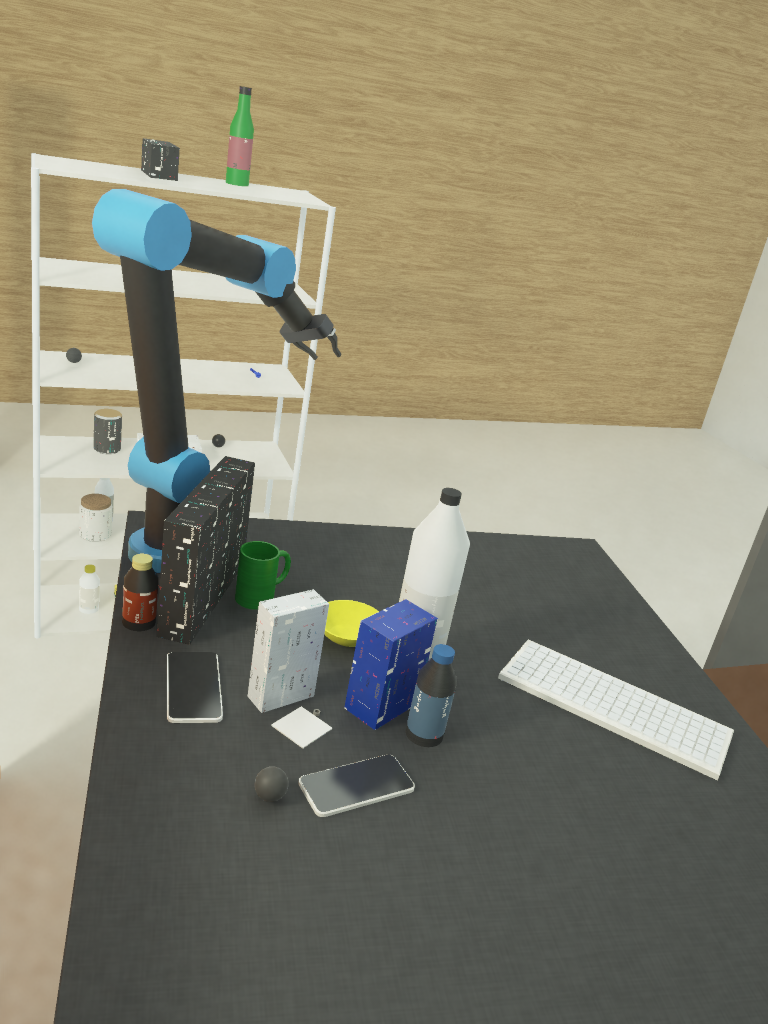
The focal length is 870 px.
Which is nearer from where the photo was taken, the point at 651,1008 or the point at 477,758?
the point at 651,1008

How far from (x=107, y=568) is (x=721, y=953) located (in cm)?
226.4

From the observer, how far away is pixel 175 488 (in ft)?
4.817

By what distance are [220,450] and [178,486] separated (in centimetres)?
112.3

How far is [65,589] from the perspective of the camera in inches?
105.40

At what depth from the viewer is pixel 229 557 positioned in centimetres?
149.6

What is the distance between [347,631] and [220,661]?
0.230 metres

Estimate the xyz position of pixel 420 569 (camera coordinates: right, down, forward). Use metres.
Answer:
(0.055, 0.087, 1.313)

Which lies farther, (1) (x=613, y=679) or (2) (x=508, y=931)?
(1) (x=613, y=679)

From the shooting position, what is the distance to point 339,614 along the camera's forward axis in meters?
1.492

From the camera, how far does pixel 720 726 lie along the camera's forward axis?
1.383m

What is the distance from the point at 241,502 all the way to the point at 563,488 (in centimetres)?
286.0

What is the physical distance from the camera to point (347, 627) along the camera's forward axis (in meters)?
1.480

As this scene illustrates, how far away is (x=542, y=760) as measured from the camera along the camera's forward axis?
126.4cm

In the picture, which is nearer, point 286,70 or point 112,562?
point 112,562

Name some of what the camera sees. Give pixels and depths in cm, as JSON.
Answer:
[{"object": "phone", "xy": [193, 688], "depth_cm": 126.4}, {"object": "bottle", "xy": [437, 563], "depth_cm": 129.8}]

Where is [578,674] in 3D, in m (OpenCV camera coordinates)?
(0.323, 0.270, 1.447)

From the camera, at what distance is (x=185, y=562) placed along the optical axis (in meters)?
1.307
